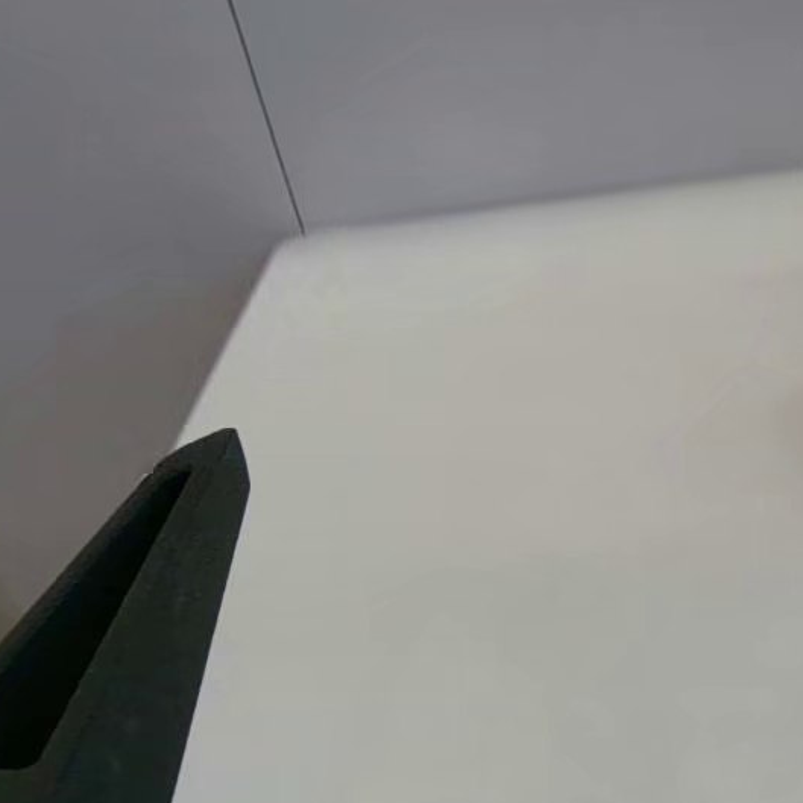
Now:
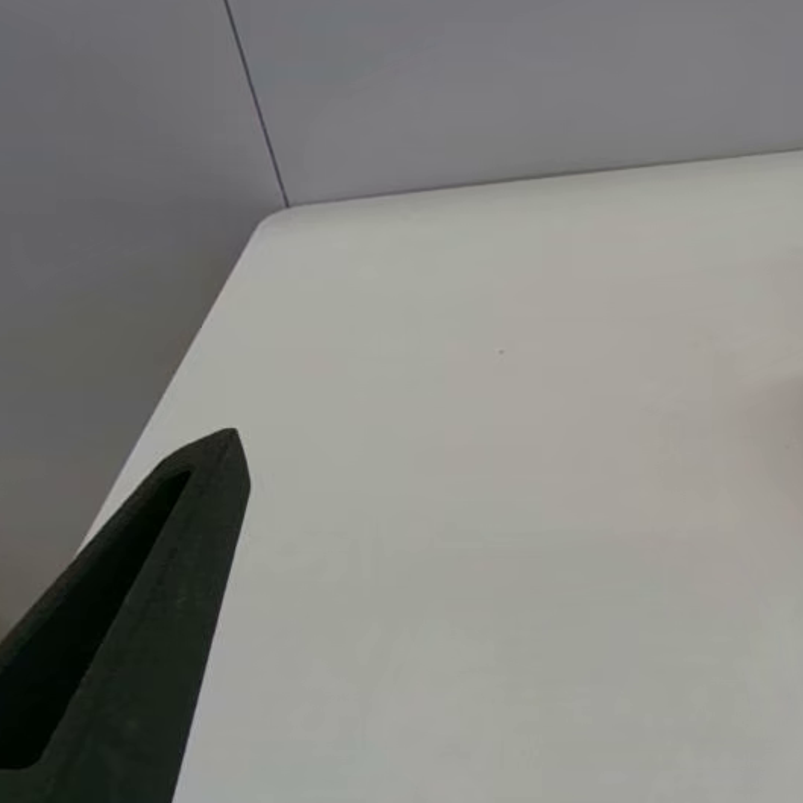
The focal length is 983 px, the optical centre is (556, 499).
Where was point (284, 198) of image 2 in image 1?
[299, 223]
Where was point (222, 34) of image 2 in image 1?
[241, 61]
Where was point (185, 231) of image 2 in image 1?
[207, 254]
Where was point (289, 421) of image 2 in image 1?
[301, 438]
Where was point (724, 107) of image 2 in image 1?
[735, 120]
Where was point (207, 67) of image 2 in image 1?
[226, 93]
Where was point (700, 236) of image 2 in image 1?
[714, 248]
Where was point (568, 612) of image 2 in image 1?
[593, 623]
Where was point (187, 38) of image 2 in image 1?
[207, 66]
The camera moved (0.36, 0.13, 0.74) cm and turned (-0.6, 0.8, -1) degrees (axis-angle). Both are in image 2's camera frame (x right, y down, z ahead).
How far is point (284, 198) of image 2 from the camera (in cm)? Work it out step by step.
Match in image 1: (299, 223)
Lens distortion: small
Corrected for the turn = (299, 223) rotated by (0.6, -0.8, 1) degrees = (288, 206)
Disparity in y = 206 - 198 = 8 px, too small to triangulate
Depth ~ 69.3 cm
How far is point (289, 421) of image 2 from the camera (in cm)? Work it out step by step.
Match in image 1: (301, 438)
Lens distortion: small
Corrected for the turn = (301, 438) rotated by (0.6, -0.8, 1) degrees = (287, 423)
Disparity in x = 287 - 289 = -2 px, too small to triangulate
Depth ~ 50.3 cm
